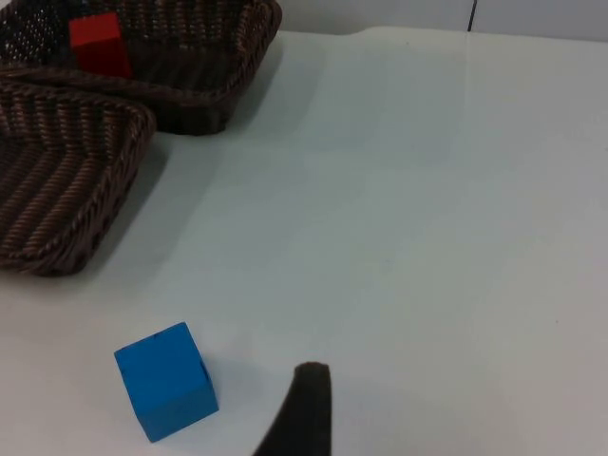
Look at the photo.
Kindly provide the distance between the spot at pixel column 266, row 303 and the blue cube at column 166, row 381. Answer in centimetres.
Around 11.6 cm.
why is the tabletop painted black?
it isn't black, the tabletop is a pale whitish colour.
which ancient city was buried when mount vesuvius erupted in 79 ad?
pompeii
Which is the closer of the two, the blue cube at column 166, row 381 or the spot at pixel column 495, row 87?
The nearer one is the blue cube at column 166, row 381.
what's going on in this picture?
a blue cube sits on a pale table near two dark woven baskets, one of which has a red block in it, with a blurry dark gripper tip at the bottom edge.
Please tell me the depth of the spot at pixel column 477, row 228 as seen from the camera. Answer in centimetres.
Approximately 50.9 cm.
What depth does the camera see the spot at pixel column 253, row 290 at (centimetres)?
That's 47.1 cm.
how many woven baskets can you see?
there are two woven baskets.
